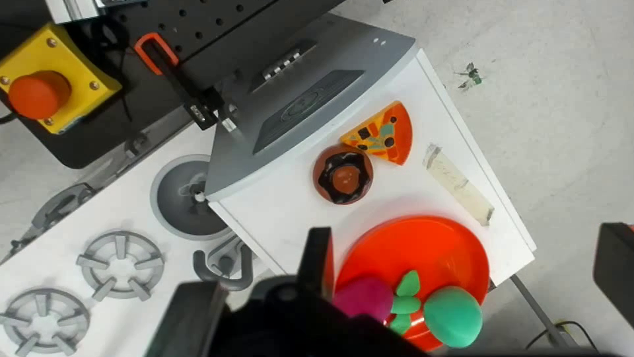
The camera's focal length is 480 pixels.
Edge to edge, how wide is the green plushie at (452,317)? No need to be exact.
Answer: To fit around the green plushie at (452,317), the fingers should spread 7 cm.
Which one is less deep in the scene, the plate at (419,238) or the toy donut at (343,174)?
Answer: Of the plate at (419,238) and the toy donut at (343,174), the one in front from the camera's view is the toy donut.
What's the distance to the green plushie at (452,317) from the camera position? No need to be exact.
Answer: The green plushie at (452,317) has a depth from the camera of 53 cm.
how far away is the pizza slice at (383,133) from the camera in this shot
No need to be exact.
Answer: Along the camera's viewing axis, the pizza slice at (383,133) is 47 cm out.
